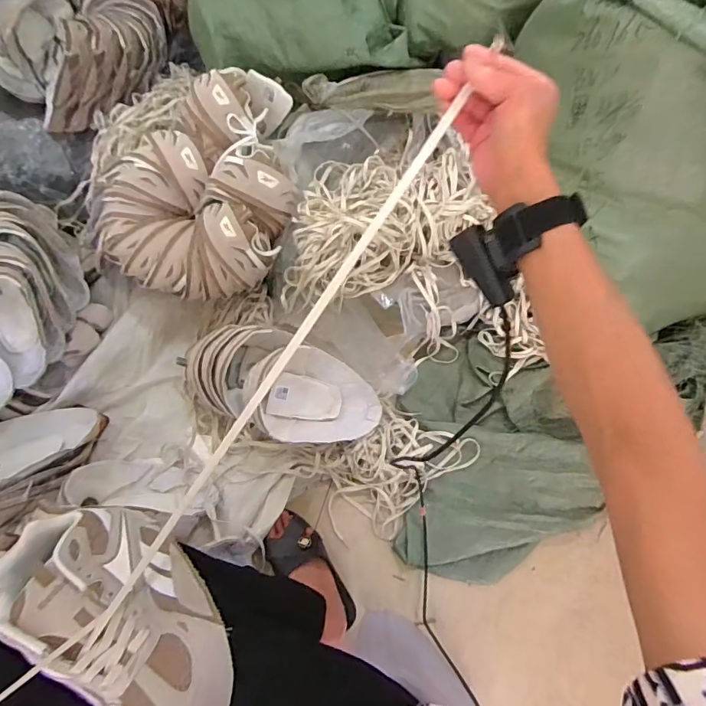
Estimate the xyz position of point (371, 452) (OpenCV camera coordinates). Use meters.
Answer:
(0.034, 0.178, 0.786)

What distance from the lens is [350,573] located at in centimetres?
75.1

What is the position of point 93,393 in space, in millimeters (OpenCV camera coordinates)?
(-506, 80, 856)

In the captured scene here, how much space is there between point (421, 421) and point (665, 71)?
660 millimetres

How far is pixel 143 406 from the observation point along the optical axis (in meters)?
0.864

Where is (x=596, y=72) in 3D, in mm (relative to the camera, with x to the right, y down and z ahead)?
(363, -419, 654)

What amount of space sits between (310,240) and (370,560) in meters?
0.569

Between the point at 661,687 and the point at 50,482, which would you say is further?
the point at 50,482

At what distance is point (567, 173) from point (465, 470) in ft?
1.809

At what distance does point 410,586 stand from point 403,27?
1125mm

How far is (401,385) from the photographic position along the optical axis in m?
0.865

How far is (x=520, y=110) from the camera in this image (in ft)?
1.044

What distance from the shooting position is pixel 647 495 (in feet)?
0.748

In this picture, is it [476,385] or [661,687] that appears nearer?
[661,687]

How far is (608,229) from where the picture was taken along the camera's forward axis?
0.731 m

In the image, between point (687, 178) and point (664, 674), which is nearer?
point (664, 674)

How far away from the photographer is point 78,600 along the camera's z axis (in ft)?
1.238

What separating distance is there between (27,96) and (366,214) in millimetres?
881

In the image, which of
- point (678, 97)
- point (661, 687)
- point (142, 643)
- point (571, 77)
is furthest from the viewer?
point (571, 77)

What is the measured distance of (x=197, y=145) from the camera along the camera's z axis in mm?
798

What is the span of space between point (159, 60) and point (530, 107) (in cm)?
106.4

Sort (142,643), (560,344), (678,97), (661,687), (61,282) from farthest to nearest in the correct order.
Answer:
(61,282) > (678,97) > (142,643) > (560,344) > (661,687)

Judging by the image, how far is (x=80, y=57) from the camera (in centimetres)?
90.2
